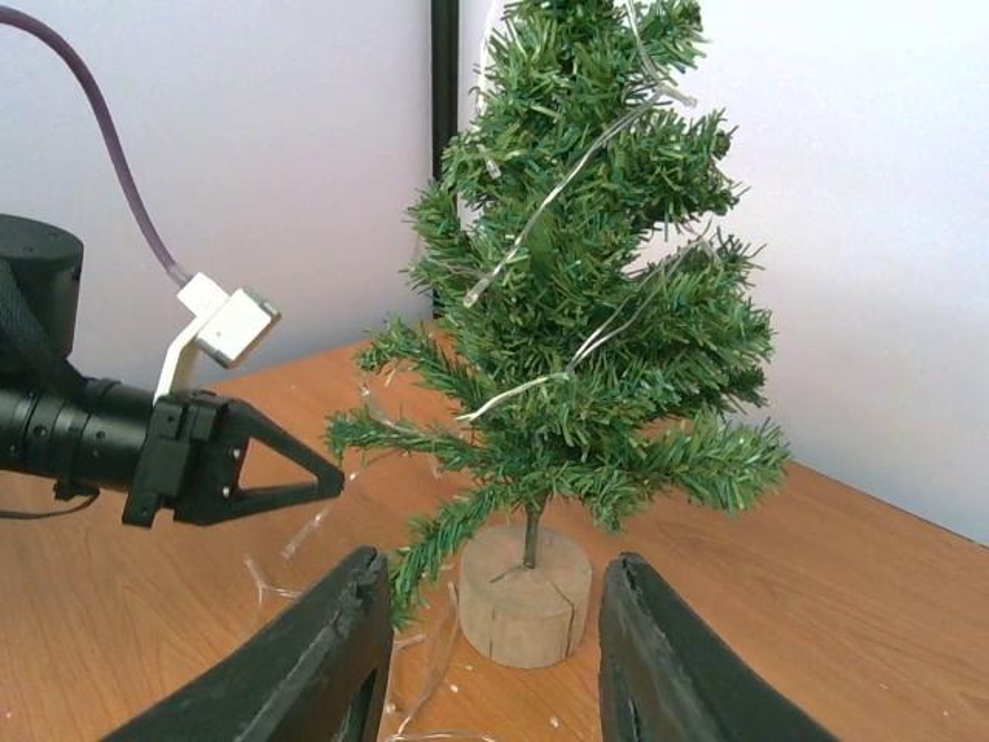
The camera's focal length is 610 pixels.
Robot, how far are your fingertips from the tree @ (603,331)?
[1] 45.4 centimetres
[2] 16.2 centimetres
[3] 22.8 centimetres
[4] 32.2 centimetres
[3]
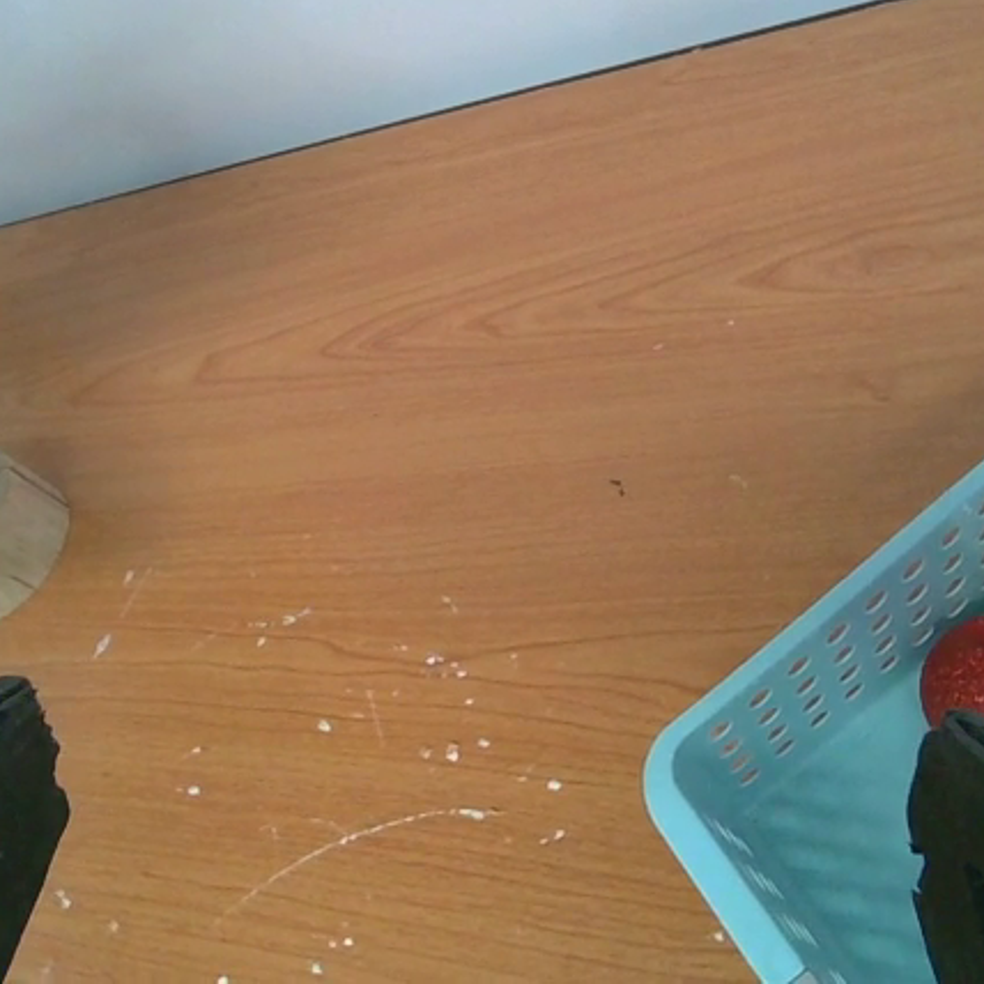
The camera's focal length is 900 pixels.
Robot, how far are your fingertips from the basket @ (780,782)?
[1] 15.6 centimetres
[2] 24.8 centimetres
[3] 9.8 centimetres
[2]
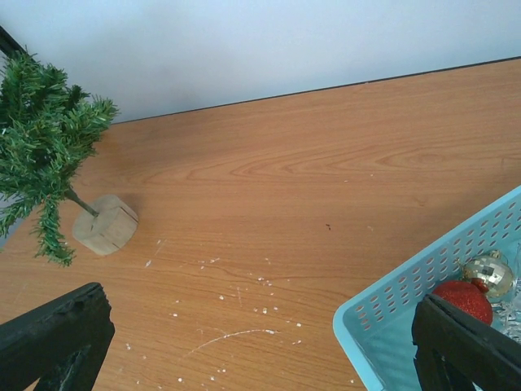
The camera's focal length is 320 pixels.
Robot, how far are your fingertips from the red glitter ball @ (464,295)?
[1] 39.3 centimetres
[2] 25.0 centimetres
[2]
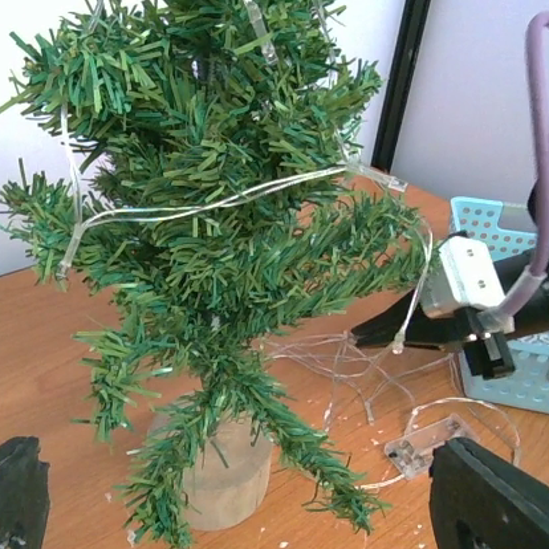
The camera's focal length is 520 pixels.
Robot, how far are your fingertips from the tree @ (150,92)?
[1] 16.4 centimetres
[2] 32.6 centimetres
[1]
